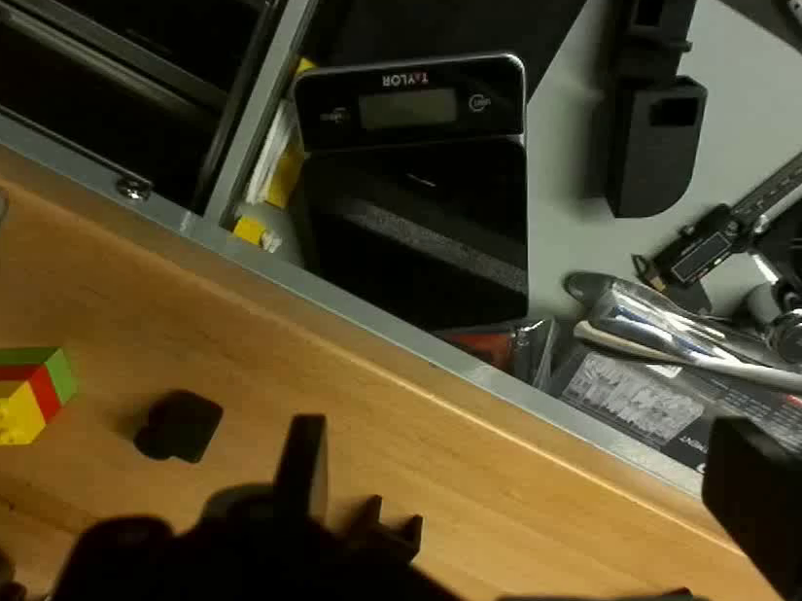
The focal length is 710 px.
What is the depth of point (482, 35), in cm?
44.2
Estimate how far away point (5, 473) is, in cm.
49.4
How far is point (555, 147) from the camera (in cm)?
49.7
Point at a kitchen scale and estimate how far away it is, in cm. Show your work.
Pixel: (414, 194)
Opposite edges: (299, 193), (526, 190)
Size in the image = √((526 - 299)² + (193 - 190)²) = 227 px
Physical size ≈ 15.5 cm
Distance from the camera = focal length · physical size / size in the image = 710 · 15.5 / 227 = 48.5 cm
